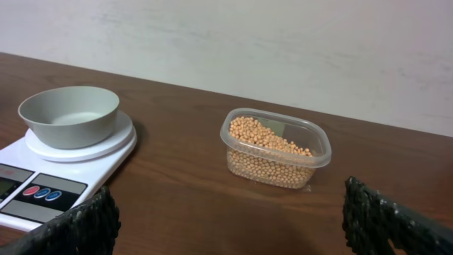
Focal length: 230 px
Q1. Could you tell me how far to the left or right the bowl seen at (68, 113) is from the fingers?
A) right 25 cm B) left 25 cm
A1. B)

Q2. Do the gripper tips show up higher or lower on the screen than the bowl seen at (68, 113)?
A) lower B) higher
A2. A)

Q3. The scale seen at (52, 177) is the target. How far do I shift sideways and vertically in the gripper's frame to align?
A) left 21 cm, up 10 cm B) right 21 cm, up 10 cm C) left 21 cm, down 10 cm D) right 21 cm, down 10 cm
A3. C)

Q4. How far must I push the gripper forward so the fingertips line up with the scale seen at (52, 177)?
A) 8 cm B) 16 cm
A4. B)

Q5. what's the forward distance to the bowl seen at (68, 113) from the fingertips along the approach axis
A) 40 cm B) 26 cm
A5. B)

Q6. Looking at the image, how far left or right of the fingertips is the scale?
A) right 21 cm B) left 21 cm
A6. B)

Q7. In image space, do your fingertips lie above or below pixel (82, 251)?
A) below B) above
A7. B)

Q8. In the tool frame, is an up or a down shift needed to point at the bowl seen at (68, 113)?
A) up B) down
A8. B)

